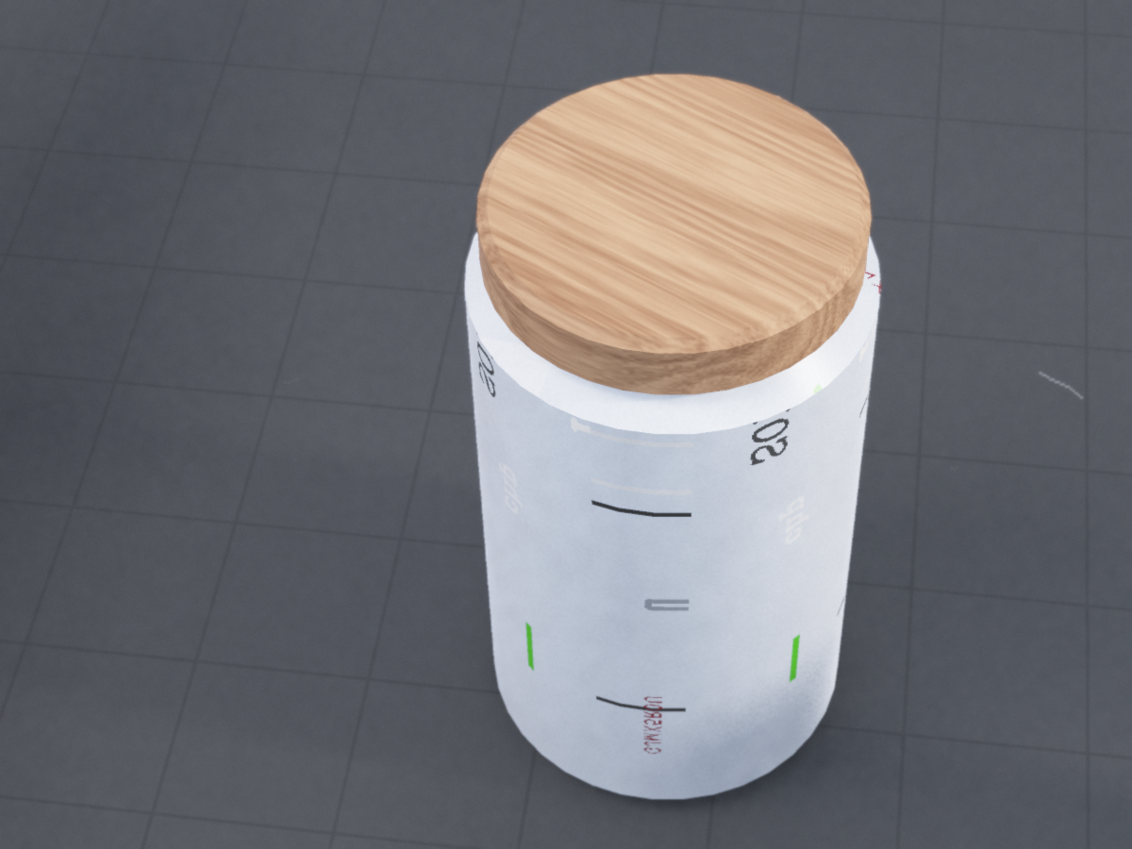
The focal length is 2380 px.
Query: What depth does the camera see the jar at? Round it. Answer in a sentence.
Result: From where the picture was taken, the jar is about 0.42 metres away.
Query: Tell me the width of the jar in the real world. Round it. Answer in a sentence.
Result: A gripper closing on the jar needs an opening of about 0.08 metres.
